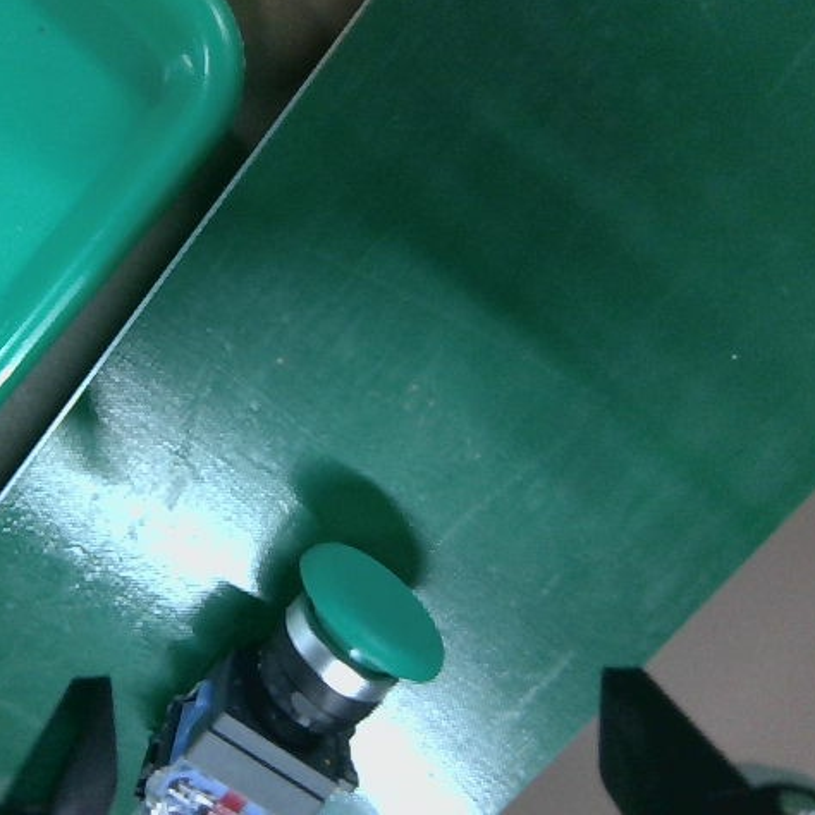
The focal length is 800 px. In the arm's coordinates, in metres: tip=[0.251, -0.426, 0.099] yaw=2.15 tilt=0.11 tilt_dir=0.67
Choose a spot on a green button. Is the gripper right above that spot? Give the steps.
Green button: at (332, 666)
Spot straight below the gripper: (348, 669)
Offset right in the picture ~ -0.004 m
Offset up in the picture ~ 0.001 m
Picture right, in the arm's axes = (cos(yaw), sin(yaw)) = (cos(2.15), sin(2.15)) = (-0.547, 0.837)
Picture up, in the arm's axes = (-sin(yaw), cos(yaw)) = (-0.837, -0.547)
Move = offset right * picture right + offset up * picture up = -0.004 * (-0.547, 0.837) + 0.001 * (-0.837, -0.547) = (0.001, -0.004) m
Goal = tip + move = (0.251, -0.426) + (0.001, -0.004) = (0.252, -0.430) m
Distance to move = sqrt(0.001**2 + (-0.004)**2) = 0.004 m
Lined up (within 0.02 m)? 0.004 < 0.02, so yes
